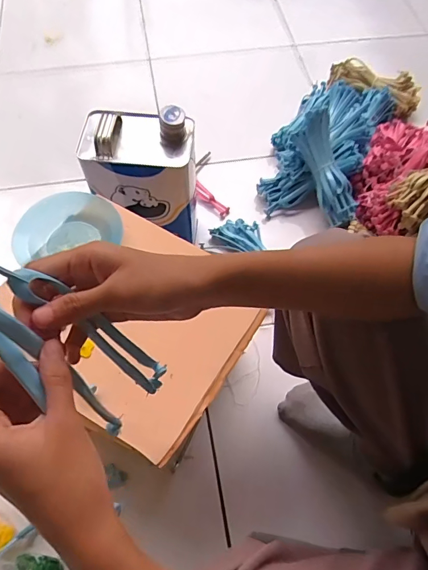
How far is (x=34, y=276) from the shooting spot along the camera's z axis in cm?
24.6

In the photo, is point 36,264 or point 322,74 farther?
point 322,74

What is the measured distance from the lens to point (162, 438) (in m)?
0.41

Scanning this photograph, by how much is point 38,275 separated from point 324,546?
0.53 metres

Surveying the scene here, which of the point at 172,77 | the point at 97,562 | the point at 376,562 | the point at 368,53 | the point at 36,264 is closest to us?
the point at 97,562

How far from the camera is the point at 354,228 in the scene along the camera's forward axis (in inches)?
30.81

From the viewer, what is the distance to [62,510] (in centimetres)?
21.4

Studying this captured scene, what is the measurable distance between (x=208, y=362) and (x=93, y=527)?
0.784ft

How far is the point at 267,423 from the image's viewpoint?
646mm

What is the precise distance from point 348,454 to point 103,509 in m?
0.44

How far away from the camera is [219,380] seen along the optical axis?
439 millimetres

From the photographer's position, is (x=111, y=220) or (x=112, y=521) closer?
(x=112, y=521)

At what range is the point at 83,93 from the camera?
1076 mm

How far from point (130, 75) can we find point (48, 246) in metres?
0.71

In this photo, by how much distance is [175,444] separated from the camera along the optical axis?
1.315 feet

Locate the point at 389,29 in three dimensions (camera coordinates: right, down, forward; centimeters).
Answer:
(57.1, -82.8, 137.4)

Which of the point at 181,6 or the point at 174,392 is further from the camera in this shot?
the point at 181,6

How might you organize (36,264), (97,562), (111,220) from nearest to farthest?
(97,562)
(36,264)
(111,220)

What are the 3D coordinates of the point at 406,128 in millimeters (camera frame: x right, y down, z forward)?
(400, -322, 870)

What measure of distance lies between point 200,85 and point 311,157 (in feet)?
1.31

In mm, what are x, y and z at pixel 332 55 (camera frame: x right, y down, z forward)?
(292, -566, 1043)

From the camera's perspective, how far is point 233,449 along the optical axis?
628mm

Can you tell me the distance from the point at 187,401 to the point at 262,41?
4.380 feet
